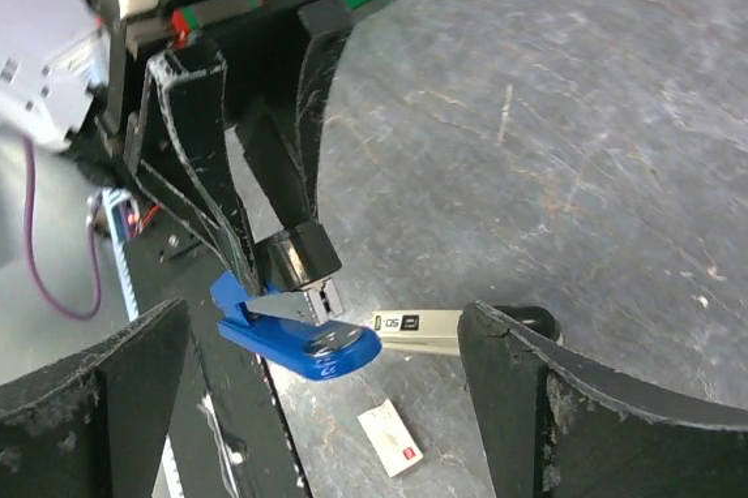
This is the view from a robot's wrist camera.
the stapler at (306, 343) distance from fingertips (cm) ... 9
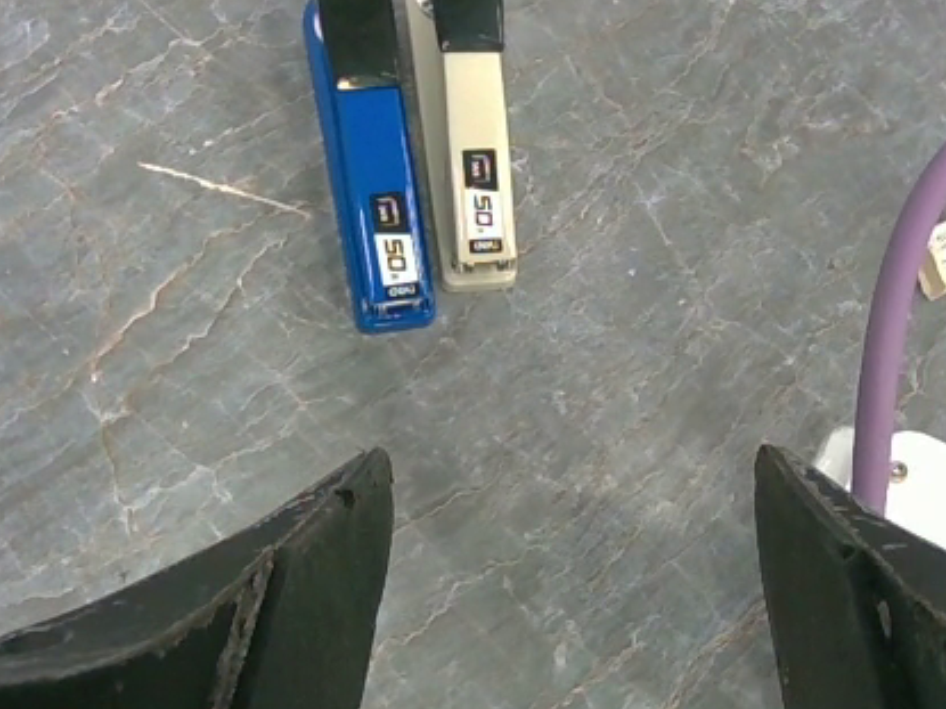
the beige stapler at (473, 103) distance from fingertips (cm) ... 23
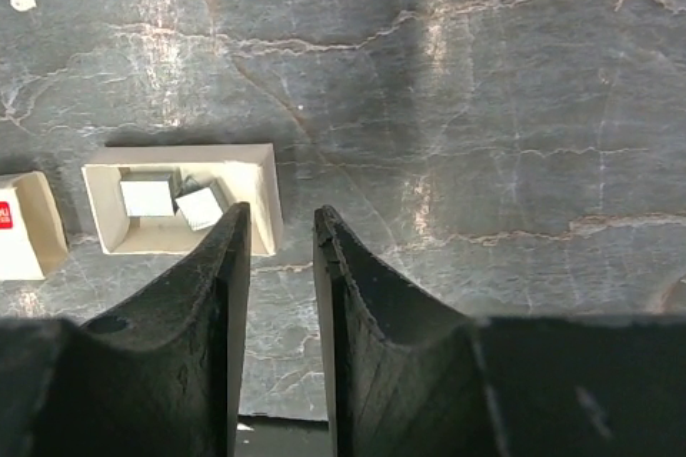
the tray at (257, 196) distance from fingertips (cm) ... 1
